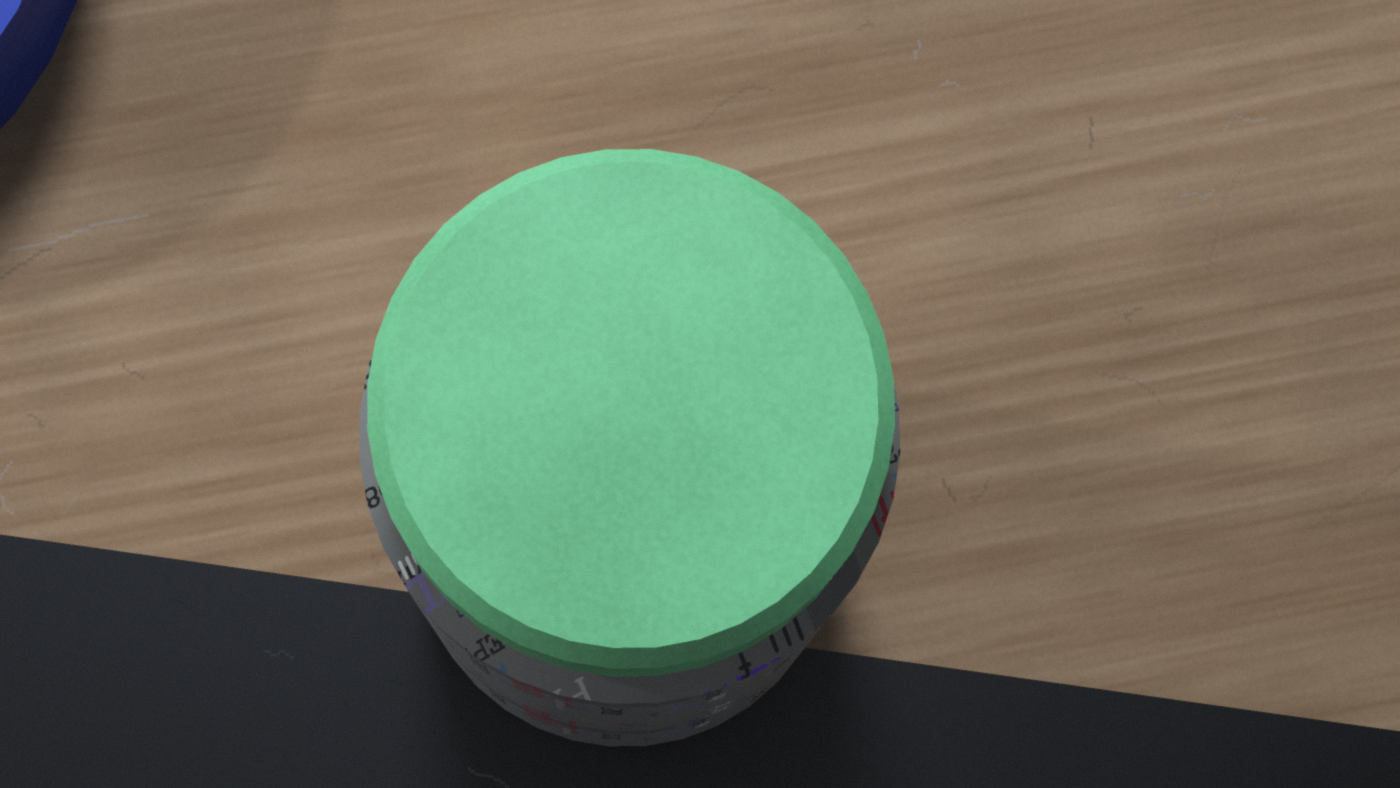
What's the z-distance of the surface at 1265,538 from the camera in centimeters? Return JSON. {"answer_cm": 40.8}
what's the real distance the jar at 629,441 to the surface at 462,558
(Unit: centimeters) Return JSON. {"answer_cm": 2.2}
Quick one: depth of the jar at 629,441 in centimeters? Return JSON. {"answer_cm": 28.9}
